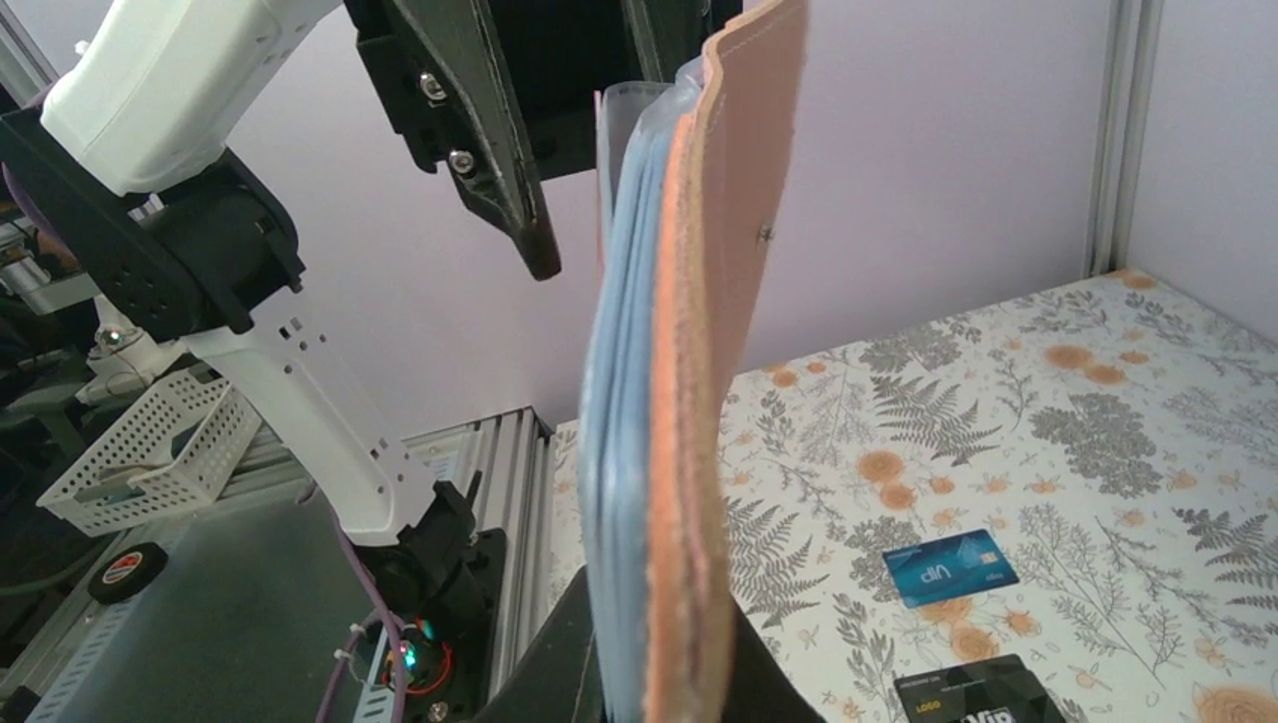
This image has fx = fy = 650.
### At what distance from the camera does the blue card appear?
50.1 cm

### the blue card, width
4.8 cm

